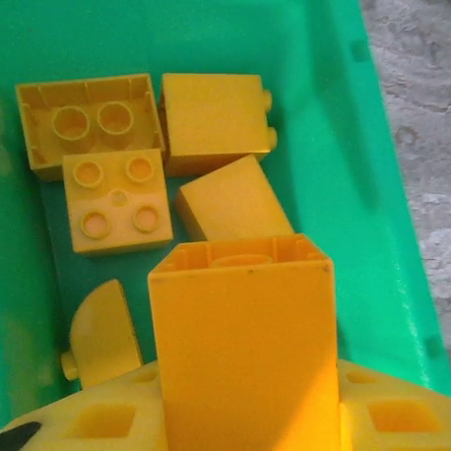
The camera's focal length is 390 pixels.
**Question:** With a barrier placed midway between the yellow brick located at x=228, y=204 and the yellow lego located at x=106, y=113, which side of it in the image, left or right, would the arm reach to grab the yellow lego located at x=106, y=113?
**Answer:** left

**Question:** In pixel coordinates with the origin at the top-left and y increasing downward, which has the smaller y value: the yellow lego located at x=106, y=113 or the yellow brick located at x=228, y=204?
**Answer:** the yellow lego

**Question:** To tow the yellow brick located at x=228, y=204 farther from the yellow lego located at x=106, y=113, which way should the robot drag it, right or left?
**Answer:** right

